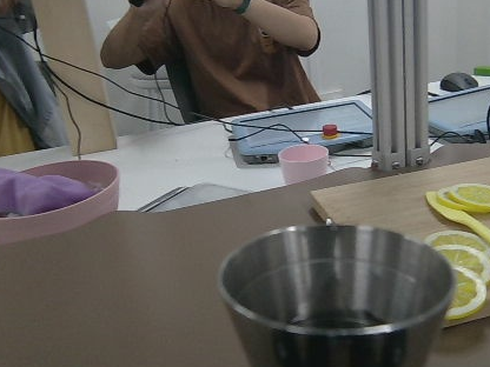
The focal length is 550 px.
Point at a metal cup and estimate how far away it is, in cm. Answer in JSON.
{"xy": [337, 347], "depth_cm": 13.0}
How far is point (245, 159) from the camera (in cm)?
101.0
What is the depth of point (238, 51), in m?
1.54
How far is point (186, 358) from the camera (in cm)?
39.1
